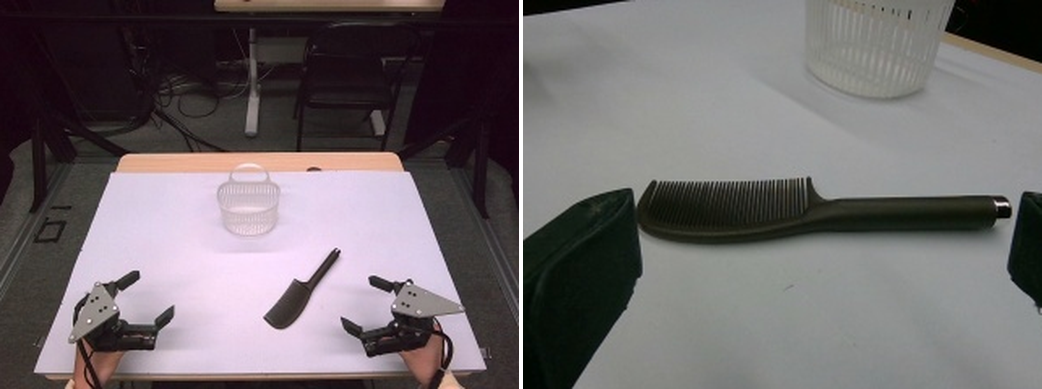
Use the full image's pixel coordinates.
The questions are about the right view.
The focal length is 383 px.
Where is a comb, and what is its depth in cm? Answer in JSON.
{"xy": [816, 211], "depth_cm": 22.1}
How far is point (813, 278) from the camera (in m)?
0.199
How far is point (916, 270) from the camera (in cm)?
20.5
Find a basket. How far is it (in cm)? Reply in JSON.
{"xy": [877, 25], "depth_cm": 30.3}
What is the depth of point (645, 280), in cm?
19.4
